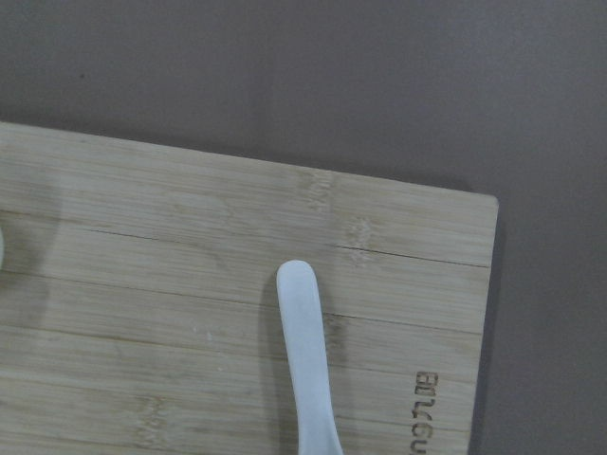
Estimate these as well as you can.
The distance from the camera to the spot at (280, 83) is 0.213 metres.
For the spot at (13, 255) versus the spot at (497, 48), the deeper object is the spot at (497, 48).
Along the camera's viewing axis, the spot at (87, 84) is 0.205 metres out.
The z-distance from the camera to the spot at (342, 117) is 0.215 metres.
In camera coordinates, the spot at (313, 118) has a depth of 0.214 metres.
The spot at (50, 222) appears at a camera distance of 0.190 metres.
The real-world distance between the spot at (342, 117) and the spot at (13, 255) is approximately 0.160 metres.
